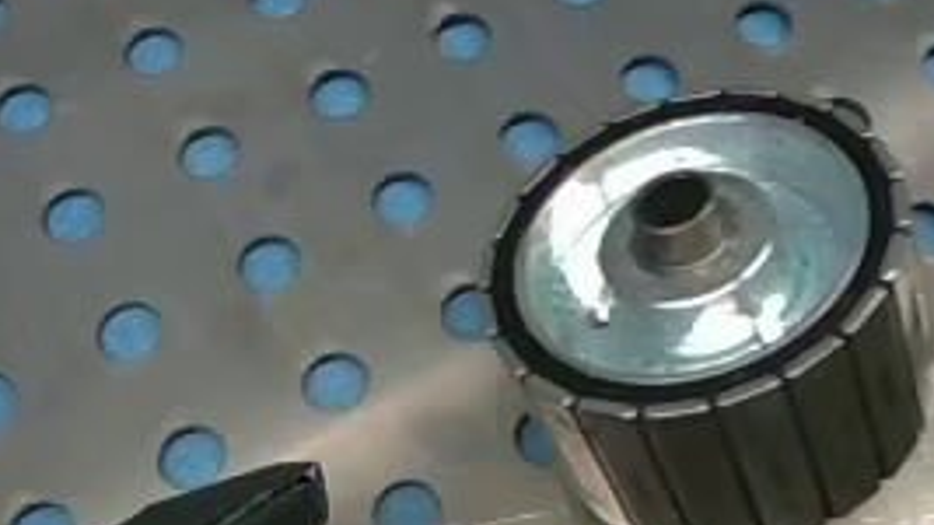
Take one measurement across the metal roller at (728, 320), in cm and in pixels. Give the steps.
True span ≈ 3.4 cm
Endpoints: (507, 357), (914, 289)
Span in pixels = √((914 - 507)² + (357 - 289)²) = 413 px
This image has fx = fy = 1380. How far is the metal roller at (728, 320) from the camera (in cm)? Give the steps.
Depth = focal length × true span / span in pixels = 1380 × 3.4 / 413 = 11.4 cm
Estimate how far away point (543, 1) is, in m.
0.16
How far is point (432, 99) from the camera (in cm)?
15.8
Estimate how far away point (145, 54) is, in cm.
16.0
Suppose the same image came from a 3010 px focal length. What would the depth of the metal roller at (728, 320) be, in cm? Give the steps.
Depth = focal length × true span / span in pixels = 3010 × 3.4 / 413 = 24.8 cm
